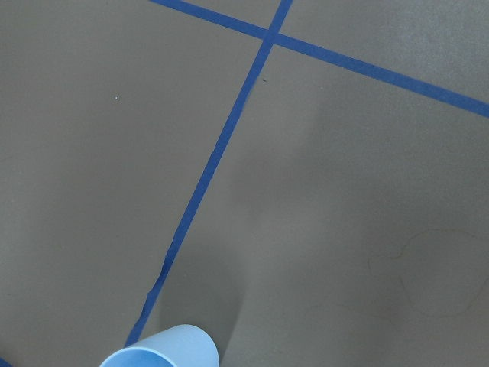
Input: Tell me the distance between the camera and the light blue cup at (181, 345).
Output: about 0.260 metres
